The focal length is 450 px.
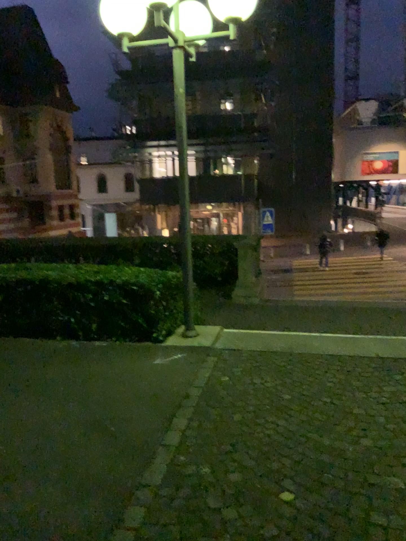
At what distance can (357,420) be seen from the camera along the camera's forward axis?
3260 millimetres

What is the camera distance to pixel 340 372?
13.7 feet

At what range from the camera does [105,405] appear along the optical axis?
3590mm

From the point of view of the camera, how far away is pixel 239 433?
3.12 metres

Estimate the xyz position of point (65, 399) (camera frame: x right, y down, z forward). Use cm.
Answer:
(-114, 112, 376)

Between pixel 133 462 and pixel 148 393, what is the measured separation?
1.04 metres

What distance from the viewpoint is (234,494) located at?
96.9 inches

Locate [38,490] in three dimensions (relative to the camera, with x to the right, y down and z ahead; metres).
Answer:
(-0.93, 1.27, 2.55)

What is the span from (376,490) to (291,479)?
1.49 ft

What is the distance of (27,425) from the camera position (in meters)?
3.33

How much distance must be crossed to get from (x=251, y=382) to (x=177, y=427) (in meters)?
0.98

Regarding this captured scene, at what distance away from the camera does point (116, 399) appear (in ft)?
12.2

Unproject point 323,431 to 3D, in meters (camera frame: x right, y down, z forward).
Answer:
(0.84, 1.15, 3.12)

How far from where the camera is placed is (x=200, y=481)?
258 centimetres

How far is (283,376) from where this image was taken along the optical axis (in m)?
4.11
